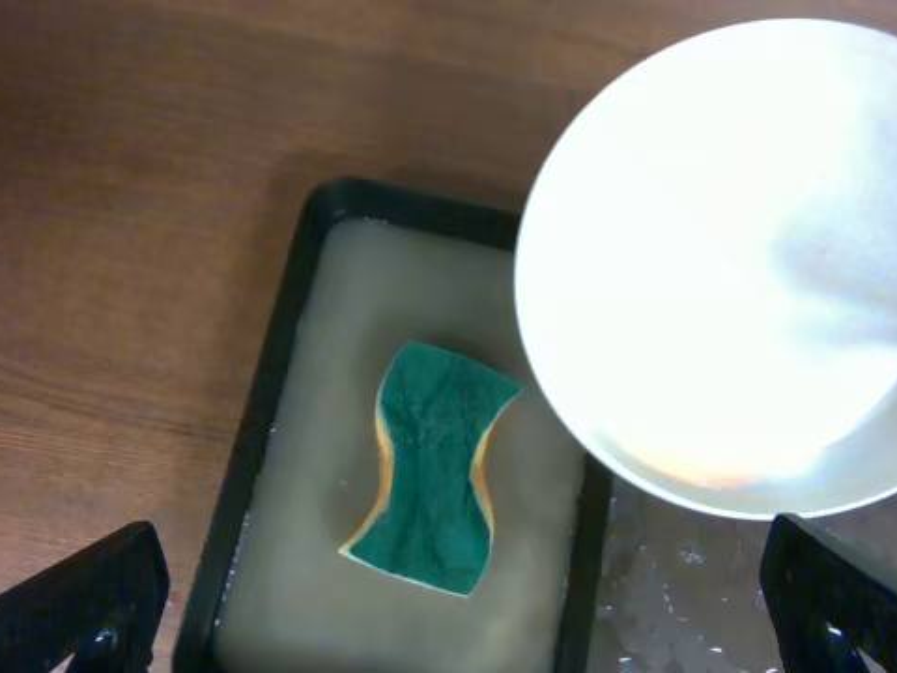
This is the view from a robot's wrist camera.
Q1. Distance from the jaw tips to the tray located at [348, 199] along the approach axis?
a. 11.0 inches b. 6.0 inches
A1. a

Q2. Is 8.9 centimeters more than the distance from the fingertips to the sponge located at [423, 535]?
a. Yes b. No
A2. b

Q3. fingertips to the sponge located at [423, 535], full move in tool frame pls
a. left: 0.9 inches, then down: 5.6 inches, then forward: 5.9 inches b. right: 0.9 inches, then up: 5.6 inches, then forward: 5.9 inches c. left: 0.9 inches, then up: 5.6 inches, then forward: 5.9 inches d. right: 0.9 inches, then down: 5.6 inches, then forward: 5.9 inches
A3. a

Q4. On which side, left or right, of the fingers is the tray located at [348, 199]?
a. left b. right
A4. a

